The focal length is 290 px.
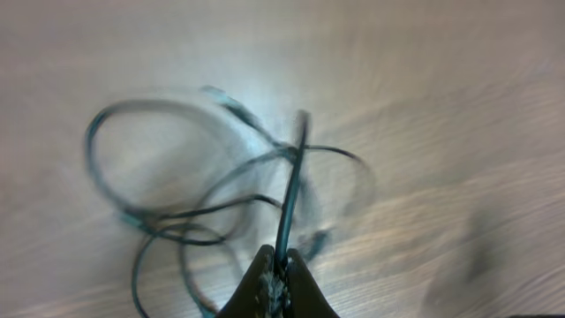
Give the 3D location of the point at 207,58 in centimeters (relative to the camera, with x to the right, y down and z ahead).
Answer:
(-8.3, -10.9, 31.1)

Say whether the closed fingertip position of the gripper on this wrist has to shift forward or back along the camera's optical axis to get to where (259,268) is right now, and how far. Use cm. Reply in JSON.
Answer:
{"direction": "back", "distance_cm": 2.1}

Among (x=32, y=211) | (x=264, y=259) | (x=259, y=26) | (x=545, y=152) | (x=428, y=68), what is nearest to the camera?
(x=264, y=259)

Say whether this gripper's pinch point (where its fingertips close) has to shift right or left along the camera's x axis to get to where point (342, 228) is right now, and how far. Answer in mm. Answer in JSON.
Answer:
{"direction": "right", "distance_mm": 70}

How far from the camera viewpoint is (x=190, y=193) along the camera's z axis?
0.298 metres

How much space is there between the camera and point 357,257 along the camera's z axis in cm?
34.0

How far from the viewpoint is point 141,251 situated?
283 mm

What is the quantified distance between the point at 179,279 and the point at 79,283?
0.091 metres

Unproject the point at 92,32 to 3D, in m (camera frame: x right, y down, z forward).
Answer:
(-0.191, -0.128, 0.284)

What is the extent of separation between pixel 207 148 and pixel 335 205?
15.9 centimetres

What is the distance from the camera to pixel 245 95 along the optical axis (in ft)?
1.045

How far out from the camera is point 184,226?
295 millimetres

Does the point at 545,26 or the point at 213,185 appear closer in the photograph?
the point at 213,185

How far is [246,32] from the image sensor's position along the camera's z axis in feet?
1.060

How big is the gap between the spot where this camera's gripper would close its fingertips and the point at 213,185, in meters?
0.221

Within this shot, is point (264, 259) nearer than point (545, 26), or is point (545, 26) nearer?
point (264, 259)

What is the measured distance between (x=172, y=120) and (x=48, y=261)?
6.84 inches

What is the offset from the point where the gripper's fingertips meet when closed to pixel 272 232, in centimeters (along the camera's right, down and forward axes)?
(-1.1, 4.7, 22.2)

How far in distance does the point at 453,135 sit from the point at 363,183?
150 mm

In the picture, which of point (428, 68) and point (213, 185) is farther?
point (428, 68)

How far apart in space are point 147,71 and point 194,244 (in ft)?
0.608

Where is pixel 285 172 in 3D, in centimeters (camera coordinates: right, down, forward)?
(0.3, 1.5, 32.5)

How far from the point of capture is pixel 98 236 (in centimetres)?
27.5

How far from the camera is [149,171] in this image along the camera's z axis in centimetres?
29.0

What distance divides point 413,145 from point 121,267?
36.0cm

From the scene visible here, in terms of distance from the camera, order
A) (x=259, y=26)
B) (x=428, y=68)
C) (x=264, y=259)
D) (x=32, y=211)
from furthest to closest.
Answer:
1. (x=428, y=68)
2. (x=259, y=26)
3. (x=32, y=211)
4. (x=264, y=259)

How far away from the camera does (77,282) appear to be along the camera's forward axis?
0.880 ft
